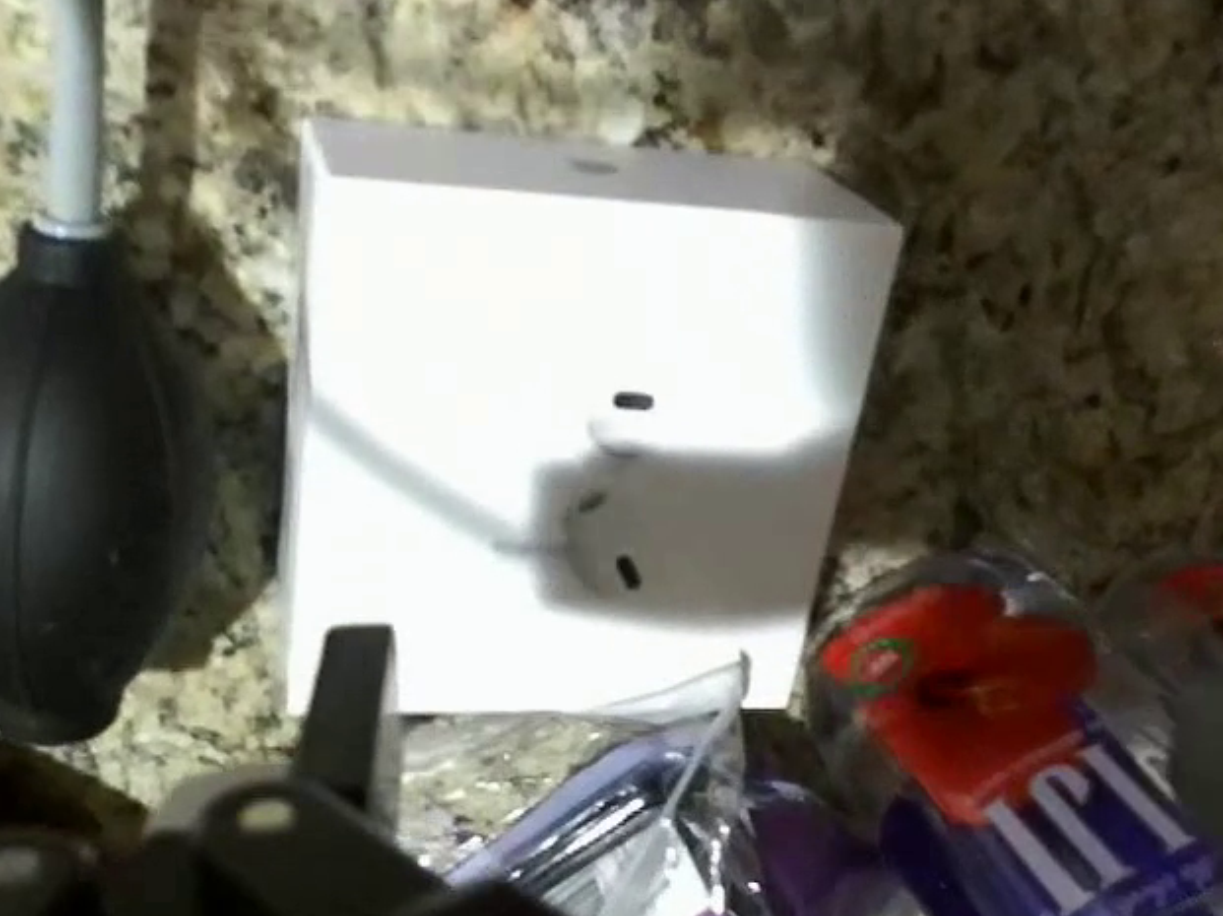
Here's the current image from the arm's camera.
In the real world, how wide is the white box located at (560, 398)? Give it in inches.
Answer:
4.1
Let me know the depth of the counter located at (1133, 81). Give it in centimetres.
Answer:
29.8
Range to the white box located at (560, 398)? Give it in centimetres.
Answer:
24.9
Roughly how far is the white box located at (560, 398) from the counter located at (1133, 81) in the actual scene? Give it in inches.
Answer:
5.8
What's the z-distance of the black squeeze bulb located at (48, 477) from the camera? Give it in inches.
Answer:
9.4
